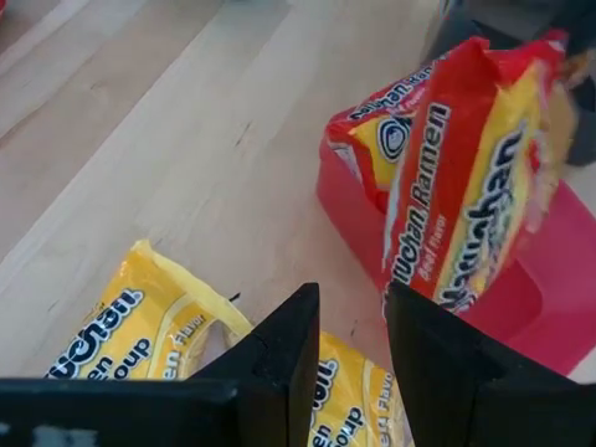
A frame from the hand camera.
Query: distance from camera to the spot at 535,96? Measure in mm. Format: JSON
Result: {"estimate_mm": 124}
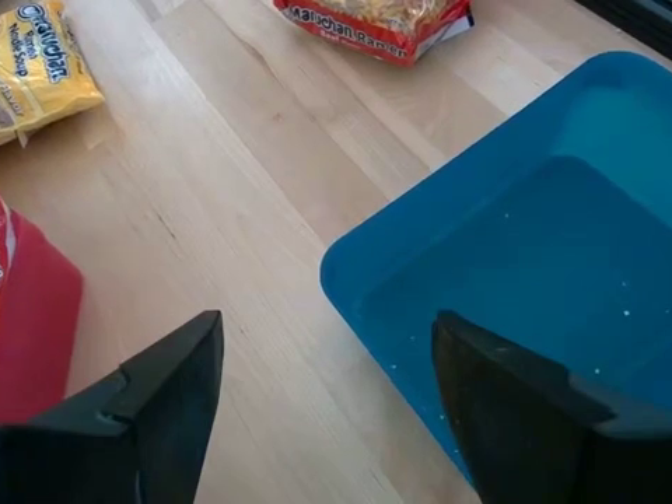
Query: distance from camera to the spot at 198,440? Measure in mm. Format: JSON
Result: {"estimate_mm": 82}
